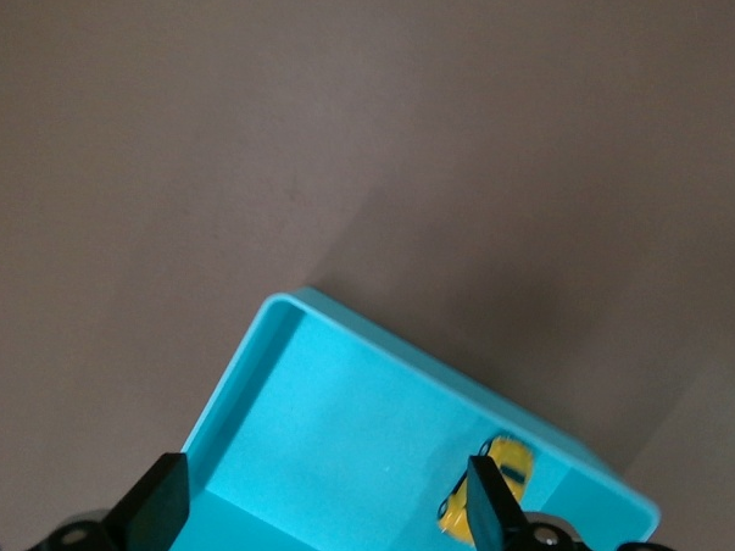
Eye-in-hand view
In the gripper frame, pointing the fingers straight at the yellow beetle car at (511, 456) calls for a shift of 14 cm to the right and 10 cm down.
